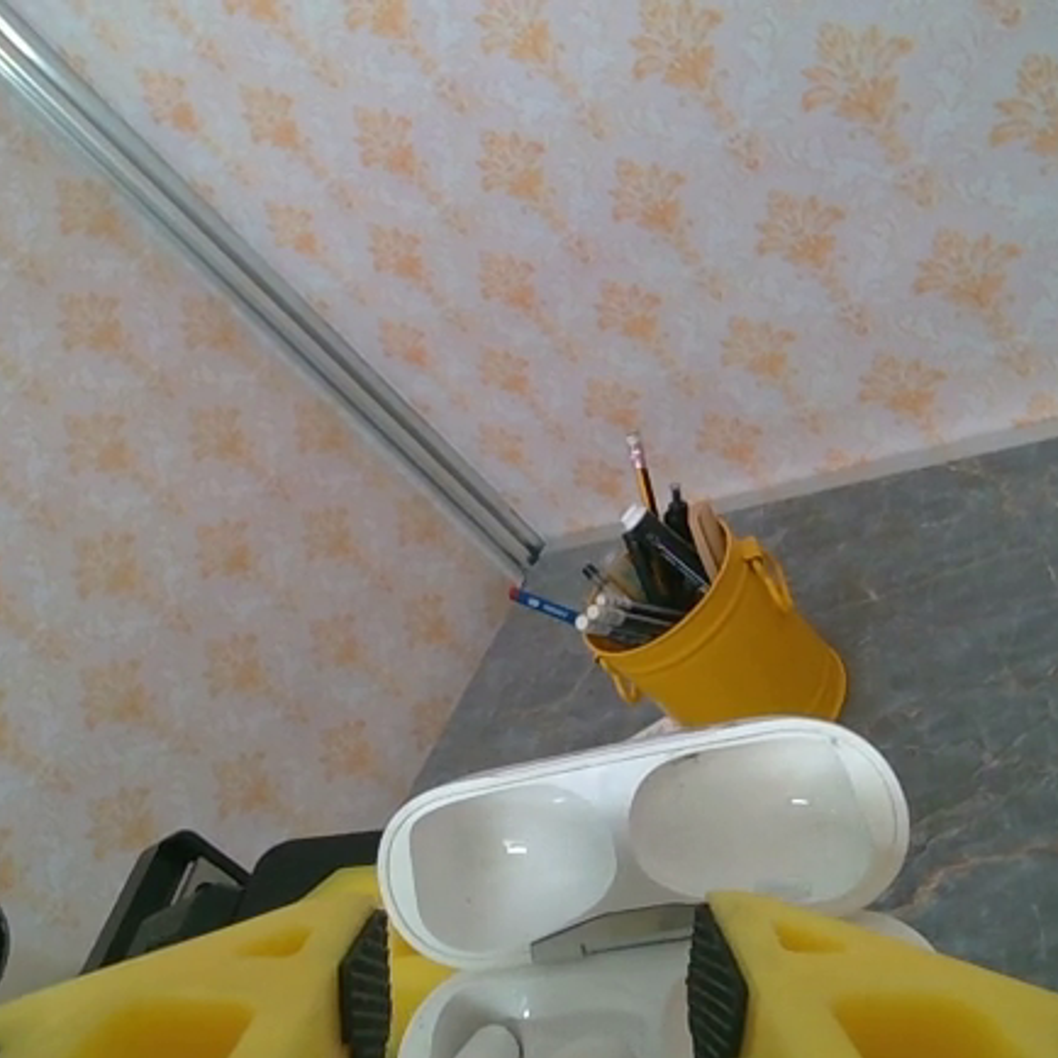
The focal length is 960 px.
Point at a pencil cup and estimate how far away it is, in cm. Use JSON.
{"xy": [742, 656], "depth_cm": 47.5}
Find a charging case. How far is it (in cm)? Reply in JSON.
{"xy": [547, 878], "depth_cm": 10.8}
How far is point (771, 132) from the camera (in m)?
0.514
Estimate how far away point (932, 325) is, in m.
0.561
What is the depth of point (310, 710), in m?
0.804
